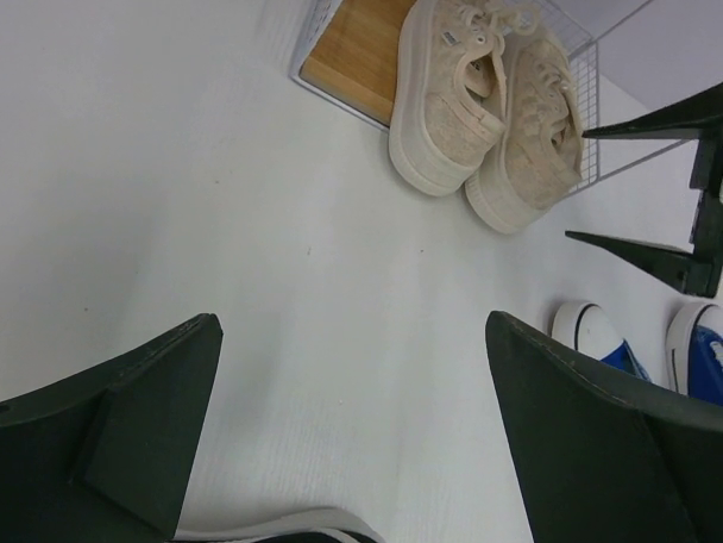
Suppose the image is mirrored top-to-bottom; is the black-and-white sneaker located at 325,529 then positioned higher in it than the blue shoe located at 584,329?
(a) yes
(b) no
Answer:
(a) yes
Which way would a fan aimed from the black-and-white sneaker at the blue shoe located at 584,329 push the air, right or left as seen by the camera?
(a) right
(b) left
Answer:
(a) right
In the OpenGL convention, where the camera looks down the negative z axis, which object has the more negative z value, the beige shoe located at 530,169 or the black-and-white sneaker?
(a) the black-and-white sneaker
(b) the beige shoe
Answer:
(b) the beige shoe
Which way would a fan aimed from the beige shoe located at 530,169 at the black-and-white sneaker push the air, left or right as seen by the camera?
(a) right
(b) left
Answer:
(b) left
Would the black-and-white sneaker need a longer hook than the beige shoe located at 530,169 to pull it in to the camera?
(a) no
(b) yes
Answer:
(a) no
Printing this photo line by line beginning at the top, would the blue shoe located at 584,329 start printing later than the beige shoe located at 530,169?
(a) no
(b) yes
Answer:
(b) yes
